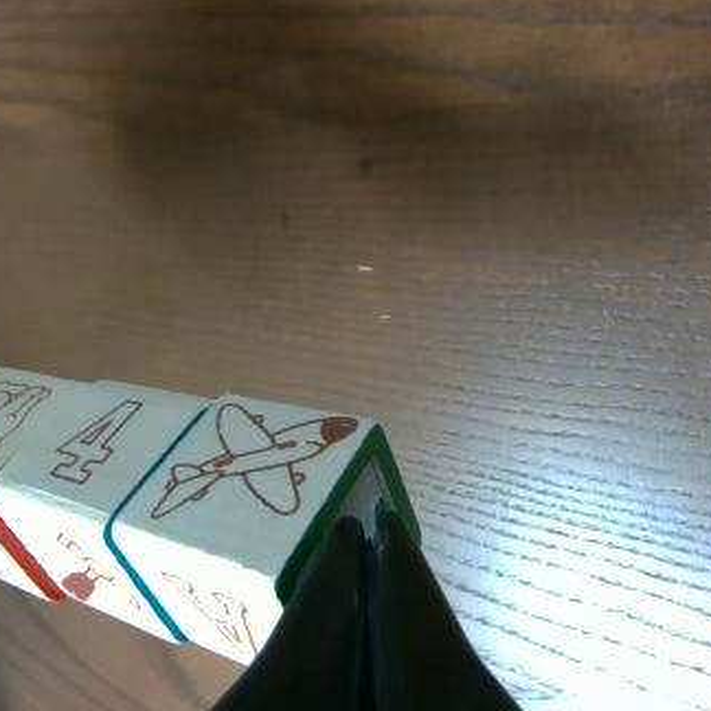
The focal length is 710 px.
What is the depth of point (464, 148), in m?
0.219
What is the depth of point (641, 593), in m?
0.200
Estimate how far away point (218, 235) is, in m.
0.275
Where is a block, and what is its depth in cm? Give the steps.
Pixel: (275, 468)
Opposite edges: (154, 592), (375, 423)
Size in pixels = √((375 − 154)² + (592 − 423)²) = 278 px
Actual size ≈ 4.1 cm
Depth = focal length × actual size ÷ size in pixels = 710 × 4.1 ÷ 278 = 10.5 cm
